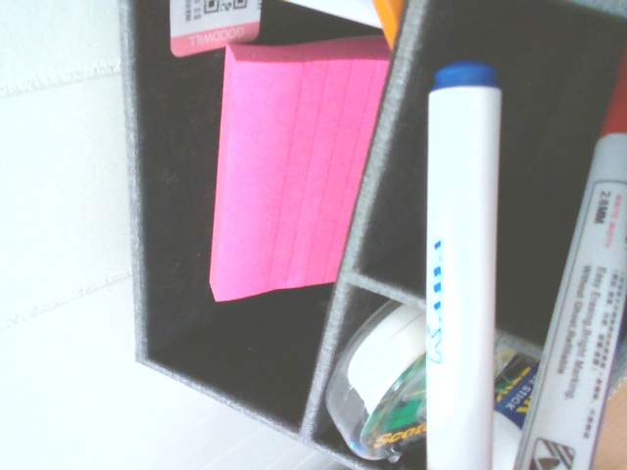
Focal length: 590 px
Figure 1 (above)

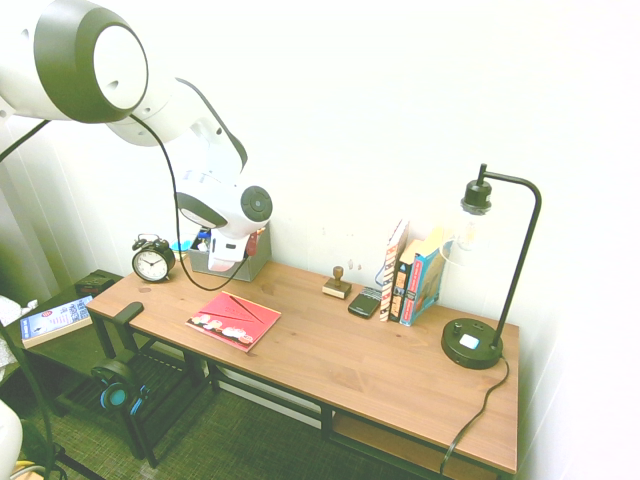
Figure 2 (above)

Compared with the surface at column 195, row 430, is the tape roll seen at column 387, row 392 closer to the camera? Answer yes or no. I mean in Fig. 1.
yes
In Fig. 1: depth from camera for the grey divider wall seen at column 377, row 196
It's roughly 6.1 in from the lens.
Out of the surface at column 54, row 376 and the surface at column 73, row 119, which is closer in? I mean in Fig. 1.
The surface at column 73, row 119, it seems.
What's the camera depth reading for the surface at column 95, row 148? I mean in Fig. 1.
Somewhere near 7.6 in.
